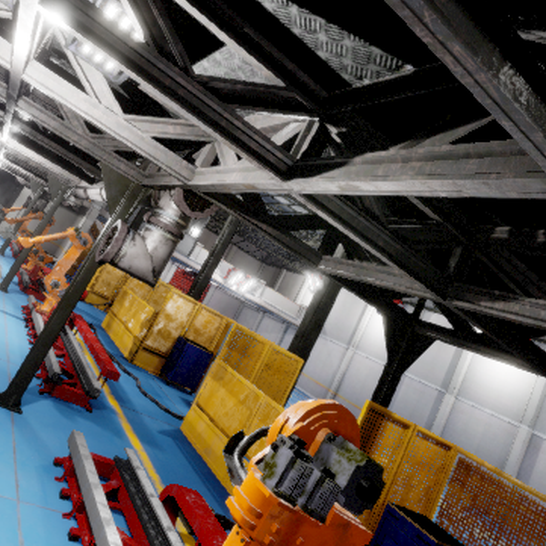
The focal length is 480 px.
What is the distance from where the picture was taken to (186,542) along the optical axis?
5.76 m

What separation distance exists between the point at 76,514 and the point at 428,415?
2504 centimetres

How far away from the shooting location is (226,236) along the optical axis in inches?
772

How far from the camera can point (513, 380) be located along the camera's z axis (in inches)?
970

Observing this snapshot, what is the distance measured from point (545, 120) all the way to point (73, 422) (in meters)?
7.19

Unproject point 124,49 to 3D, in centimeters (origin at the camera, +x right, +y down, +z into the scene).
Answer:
(-91, -138, 277)

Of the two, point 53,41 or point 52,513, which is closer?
point 52,513

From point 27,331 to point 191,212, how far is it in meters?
6.82

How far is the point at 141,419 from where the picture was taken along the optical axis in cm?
906

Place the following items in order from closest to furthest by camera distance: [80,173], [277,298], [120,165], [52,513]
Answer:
[52,513] → [120,165] → [80,173] → [277,298]

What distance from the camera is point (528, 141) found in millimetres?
1682

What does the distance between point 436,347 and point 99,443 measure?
24.6 meters

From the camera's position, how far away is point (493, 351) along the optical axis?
20.7 ft

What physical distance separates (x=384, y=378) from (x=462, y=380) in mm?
21429

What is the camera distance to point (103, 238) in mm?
6107

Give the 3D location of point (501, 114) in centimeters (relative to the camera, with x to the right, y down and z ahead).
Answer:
(76, -54, 160)

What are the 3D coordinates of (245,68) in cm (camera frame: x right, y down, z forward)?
(-23, -170, 380)

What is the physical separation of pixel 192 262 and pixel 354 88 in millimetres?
28299

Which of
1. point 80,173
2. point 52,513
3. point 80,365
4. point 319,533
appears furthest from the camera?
point 80,173

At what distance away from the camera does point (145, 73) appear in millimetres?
2862

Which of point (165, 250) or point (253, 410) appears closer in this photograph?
point (165, 250)

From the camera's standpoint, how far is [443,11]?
4.51 feet

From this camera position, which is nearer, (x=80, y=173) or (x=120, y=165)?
(x=120, y=165)
